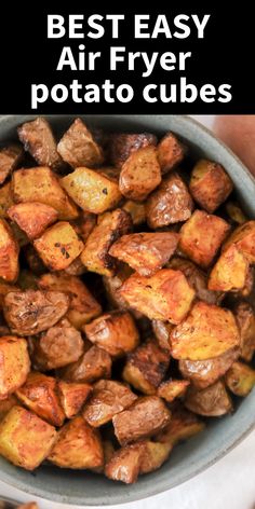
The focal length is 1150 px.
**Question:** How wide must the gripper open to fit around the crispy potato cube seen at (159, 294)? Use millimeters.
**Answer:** About 23 mm

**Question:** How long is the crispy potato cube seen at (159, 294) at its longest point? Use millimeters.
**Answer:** About 32 mm

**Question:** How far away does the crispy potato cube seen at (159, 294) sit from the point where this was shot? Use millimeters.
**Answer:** About 506 mm

